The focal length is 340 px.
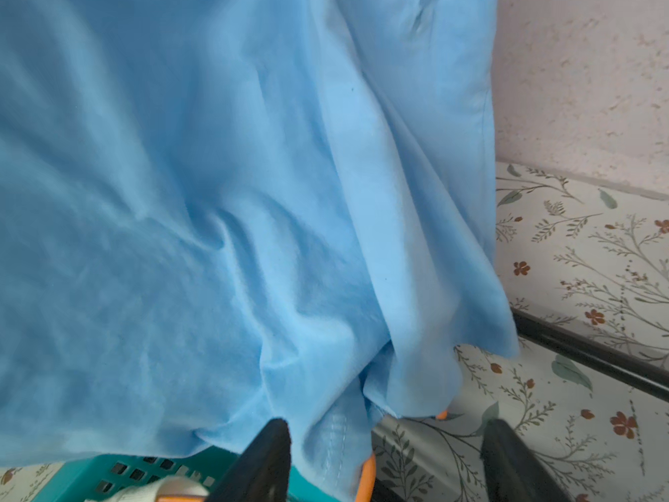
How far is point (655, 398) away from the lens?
0.214 metres

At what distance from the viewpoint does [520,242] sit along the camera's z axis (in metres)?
0.330

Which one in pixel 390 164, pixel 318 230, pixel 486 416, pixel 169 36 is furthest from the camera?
pixel 486 416

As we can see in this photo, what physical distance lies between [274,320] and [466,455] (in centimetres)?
17.8

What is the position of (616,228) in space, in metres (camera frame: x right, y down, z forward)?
(0.287, -0.022, 0.300)

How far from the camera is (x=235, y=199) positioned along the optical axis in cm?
17.5

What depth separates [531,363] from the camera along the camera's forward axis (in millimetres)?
259

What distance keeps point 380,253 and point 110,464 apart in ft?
0.700

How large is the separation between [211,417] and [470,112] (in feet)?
0.686

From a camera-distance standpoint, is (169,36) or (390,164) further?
(390,164)

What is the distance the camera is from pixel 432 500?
9.21 inches

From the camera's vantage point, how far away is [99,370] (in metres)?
0.162

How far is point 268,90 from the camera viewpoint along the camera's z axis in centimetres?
15.0

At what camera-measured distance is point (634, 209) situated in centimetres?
30.5

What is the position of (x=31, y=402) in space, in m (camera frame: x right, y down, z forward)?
(-0.112, 0.053, 0.148)

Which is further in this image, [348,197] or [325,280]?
[325,280]

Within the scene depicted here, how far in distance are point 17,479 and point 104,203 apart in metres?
0.371

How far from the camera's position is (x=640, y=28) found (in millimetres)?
260

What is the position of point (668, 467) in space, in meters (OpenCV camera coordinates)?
(0.222, 0.135, 0.192)

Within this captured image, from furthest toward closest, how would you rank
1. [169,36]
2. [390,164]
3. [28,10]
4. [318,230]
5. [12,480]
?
[12,480], [318,230], [390,164], [169,36], [28,10]

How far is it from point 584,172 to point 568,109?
0.246 feet

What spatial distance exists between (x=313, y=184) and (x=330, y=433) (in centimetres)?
11.4

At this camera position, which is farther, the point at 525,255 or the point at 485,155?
the point at 525,255
